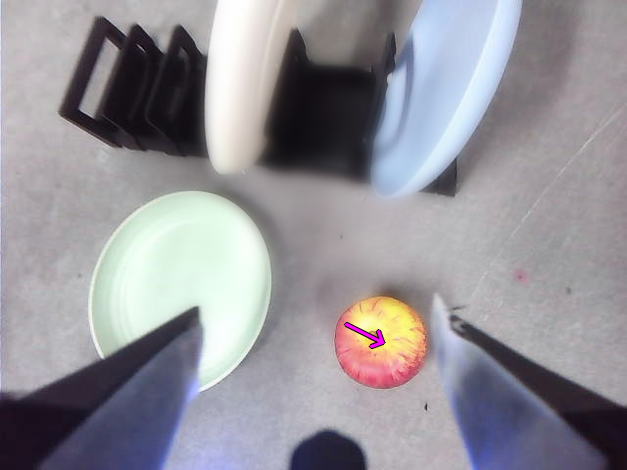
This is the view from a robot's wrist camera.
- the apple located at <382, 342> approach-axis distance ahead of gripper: 161 millimeters.
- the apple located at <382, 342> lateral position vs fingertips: Right by 46 millimeters.
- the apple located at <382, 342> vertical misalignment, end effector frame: Down by 122 millimeters.
